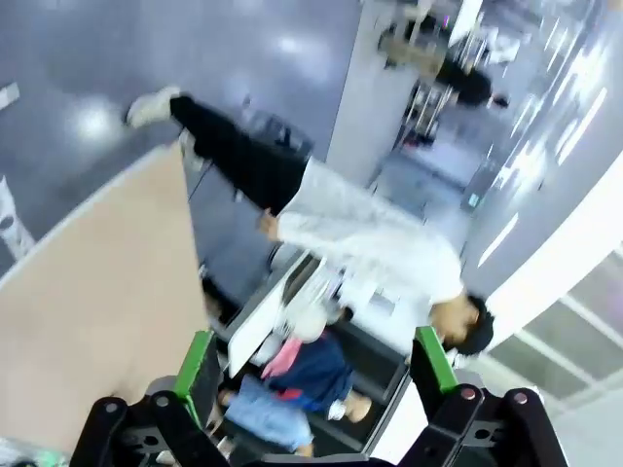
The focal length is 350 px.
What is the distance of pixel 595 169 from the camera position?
89.30 inches

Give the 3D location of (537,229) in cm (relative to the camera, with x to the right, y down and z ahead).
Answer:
(240.7, -10.1, 321.4)

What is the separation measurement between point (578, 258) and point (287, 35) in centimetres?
318.1

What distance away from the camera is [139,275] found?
62.9 cm

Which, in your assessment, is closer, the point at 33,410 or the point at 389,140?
the point at 33,410

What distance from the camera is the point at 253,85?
2046 mm

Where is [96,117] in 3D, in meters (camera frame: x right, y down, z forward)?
(-0.859, -0.488, 1.183)

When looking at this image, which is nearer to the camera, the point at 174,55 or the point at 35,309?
the point at 35,309

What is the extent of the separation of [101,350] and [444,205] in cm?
745.1

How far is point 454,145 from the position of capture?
6288 millimetres

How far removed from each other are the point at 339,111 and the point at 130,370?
132.13 inches

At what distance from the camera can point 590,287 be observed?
3400 millimetres

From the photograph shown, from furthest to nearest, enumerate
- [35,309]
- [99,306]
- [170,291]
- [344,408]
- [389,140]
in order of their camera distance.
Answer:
[389,140]
[344,408]
[170,291]
[99,306]
[35,309]

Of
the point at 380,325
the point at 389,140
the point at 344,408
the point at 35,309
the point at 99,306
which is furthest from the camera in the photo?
the point at 389,140

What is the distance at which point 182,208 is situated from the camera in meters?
0.649

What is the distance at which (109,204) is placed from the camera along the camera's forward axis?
0.467 m

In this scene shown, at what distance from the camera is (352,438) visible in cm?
496.7

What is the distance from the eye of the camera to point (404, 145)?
7.273 metres

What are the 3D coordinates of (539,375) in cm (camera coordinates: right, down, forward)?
(372.5, 222.0, 459.9)

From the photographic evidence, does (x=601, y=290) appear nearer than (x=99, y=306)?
No

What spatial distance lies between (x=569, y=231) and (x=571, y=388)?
137.59 inches

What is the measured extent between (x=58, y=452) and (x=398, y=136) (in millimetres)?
7435

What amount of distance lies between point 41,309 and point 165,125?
137.3cm
